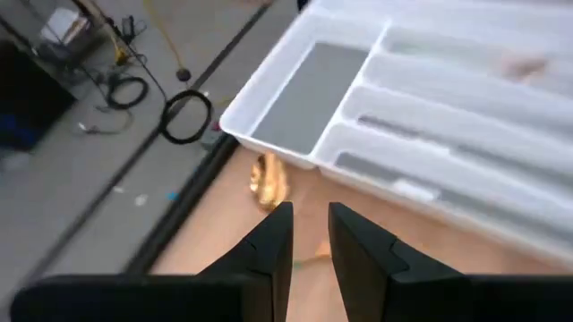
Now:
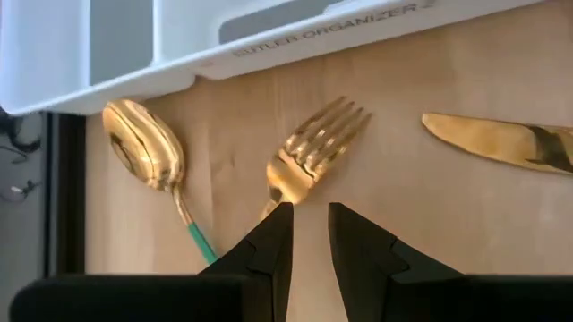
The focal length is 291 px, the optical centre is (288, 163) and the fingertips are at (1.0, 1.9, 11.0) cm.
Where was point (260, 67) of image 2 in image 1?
[351, 186]
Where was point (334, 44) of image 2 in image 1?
[392, 200]
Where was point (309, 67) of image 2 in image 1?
[373, 201]
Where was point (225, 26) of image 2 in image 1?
[343, 154]
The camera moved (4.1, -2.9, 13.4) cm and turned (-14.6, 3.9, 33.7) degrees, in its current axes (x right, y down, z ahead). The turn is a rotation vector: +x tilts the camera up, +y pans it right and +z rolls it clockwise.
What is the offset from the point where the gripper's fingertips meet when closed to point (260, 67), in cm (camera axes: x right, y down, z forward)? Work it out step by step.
In image 1: (351, 186)
Lens distortion: small
Corrected for the turn = (351, 186) rotated by (14.6, -3.9, -33.7) degrees = (314, 82)
Disparity in x = 314 - 260 = 54 px
Pixels from centre = 314 - 288 = 26 px
Depth = (focal length · move right - pixels from centre · move ahead) / disparity = (291 · 4.1 - 26 · 13.4) / 54 = (1193.1 - 348.4) / 54 = 844.7 / 54 = 15.6 cm
Right of the camera = (x - centre x) · depth / focal length = (260 - 288) · 15.6 / 291 = -1.5 cm
Down from the camera = (y - centre y) · depth / focal length = (67 - 163) · 15.6 / 291 = -5.1 cm
From the fingertips = (right, down, depth) - fingertips = (-1.5, -5.1, 15.6) - (1.0, 1.9, 11.0) = (-2.5, -7.0, 4.6) cm
Between the fingers? no
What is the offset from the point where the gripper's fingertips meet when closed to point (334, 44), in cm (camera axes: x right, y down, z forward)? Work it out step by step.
In image 1: (392, 200)
Lens distortion: small
Corrected for the turn = (392, 200) rotated by (14.6, -3.9, -33.7) degrees = (355, 71)
Disparity in y = 71 - 44 = 27 px
Pixels from centre = 71 - 163 = -92 px
Depth = (focal length · move down - pixels from centre · move ahead) / disparity = (291 · (-2.9) - (-92) · 13.4) / 27 = (-843.9 - (-1232.8)) / 27 = 388.9 / 27 = 14.4 cm
Right of the camera = (x - centre x) · depth / focal length = (334 - 288) · 14.4 / 291 = 2.3 cm
Down from the camera = (y - centre y) · depth / focal length = (44 - 163) · 14.4 / 291 = -5.9 cm
From the fingertips = (right, down, depth) - fingertips = (2.3, -5.9, 14.4) - (1.0, 1.9, 11.0) = (1.3, -7.8, 3.4) cm
Between the fingers? no
